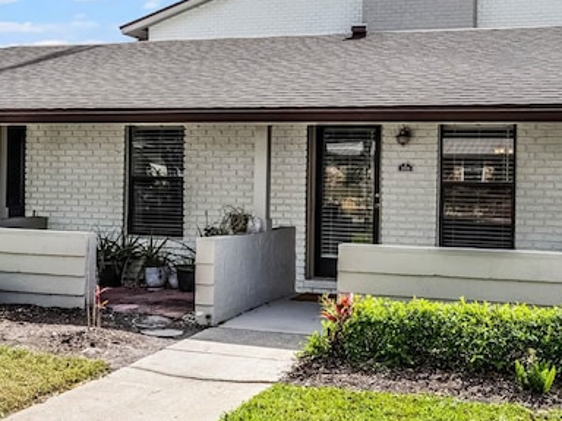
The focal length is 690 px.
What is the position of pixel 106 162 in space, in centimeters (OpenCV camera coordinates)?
(-255, -70, 1025)

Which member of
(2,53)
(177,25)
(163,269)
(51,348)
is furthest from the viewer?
(177,25)

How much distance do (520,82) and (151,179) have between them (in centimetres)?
530

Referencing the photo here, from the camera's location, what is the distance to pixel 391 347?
18.2 ft

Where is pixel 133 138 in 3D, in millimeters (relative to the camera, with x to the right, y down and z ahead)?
(-2151, -1066, 10241)

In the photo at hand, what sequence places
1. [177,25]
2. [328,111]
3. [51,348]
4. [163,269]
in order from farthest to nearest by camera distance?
[177,25] > [163,269] > [328,111] > [51,348]

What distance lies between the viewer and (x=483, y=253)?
6.68 meters

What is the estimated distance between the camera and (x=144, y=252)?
32.1ft

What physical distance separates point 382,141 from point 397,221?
109 centimetres

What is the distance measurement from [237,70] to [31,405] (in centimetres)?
601

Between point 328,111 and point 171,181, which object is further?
point 171,181

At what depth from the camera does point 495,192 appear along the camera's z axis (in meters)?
8.65

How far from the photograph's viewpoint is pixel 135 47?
1194 centimetres

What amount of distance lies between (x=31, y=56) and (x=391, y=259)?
27.1 ft

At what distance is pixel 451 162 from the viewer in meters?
8.83

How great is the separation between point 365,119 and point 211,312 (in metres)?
2.69

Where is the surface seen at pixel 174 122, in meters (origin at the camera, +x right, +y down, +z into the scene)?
(-1.30, -1.09, 8.56)

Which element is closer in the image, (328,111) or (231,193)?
(328,111)

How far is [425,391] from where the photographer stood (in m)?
5.03

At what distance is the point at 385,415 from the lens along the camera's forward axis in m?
4.44

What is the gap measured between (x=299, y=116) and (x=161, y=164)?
302 centimetres

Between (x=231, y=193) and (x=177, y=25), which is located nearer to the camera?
(x=231, y=193)

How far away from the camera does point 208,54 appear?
1090cm
